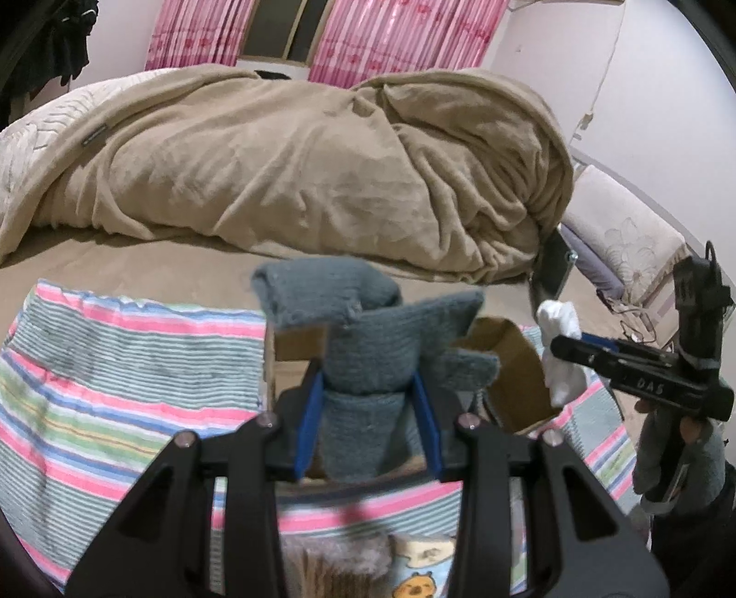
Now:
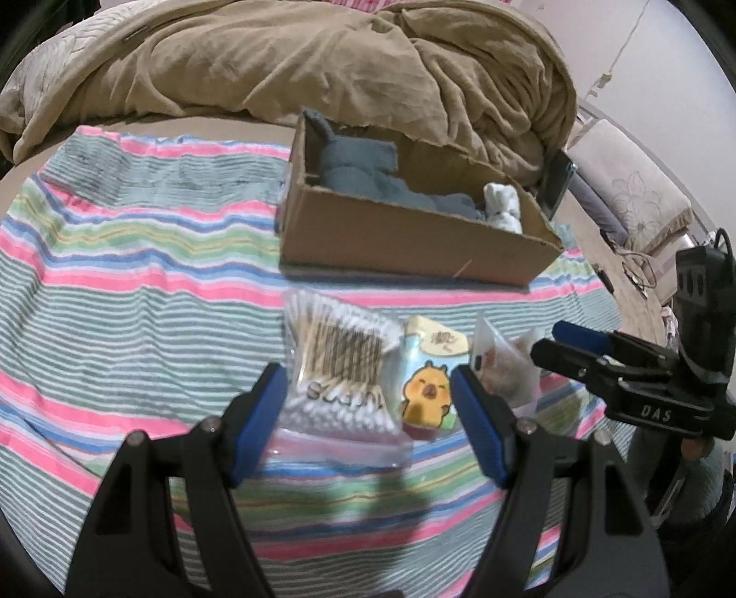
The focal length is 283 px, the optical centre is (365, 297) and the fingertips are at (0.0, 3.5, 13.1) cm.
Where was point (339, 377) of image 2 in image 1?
out of view
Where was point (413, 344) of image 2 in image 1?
[400, 563]
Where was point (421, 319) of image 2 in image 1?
[409, 542]
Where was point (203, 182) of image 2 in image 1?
[177, 369]
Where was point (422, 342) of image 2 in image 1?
[408, 561]
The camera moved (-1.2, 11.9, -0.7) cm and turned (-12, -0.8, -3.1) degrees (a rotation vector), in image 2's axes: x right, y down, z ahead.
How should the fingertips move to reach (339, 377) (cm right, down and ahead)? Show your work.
Match in image 1: out of view, so can't triangulate
Depth ≈ 12.8 cm
Right of the camera = (x - centre x) · depth / focal length = (339 - 365) · 12.8 / 283 = -1.2 cm
Down from the camera = (y - centre y) · depth / focal length = (377 - 297) · 12.8 / 283 = 3.6 cm
Offset = (right, down, depth) - fingertips = (-1.2, 3.6, 12.8) - (0.0, 3.5, 13.1) = (-1.2, 0.1, -0.3) cm
Between the fingers? yes
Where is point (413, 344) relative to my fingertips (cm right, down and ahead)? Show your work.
Match in image 1: (400, 563)
Lens distortion: too large to triangulate
Depth ≈ 16.0 cm
Right of the camera = (x - centre x) · depth / focal length = (413 - 365) · 16.0 / 283 = 2.7 cm
Down from the camera = (y - centre y) · depth / focal length = (344 - 297) · 16.0 / 283 = 2.7 cm
Offset = (right, down, depth) - fingertips = (2.7, 2.7, 16.0) - (0.0, 3.5, 13.1) = (2.7, -0.8, 2.9) cm
Between the fingers? no
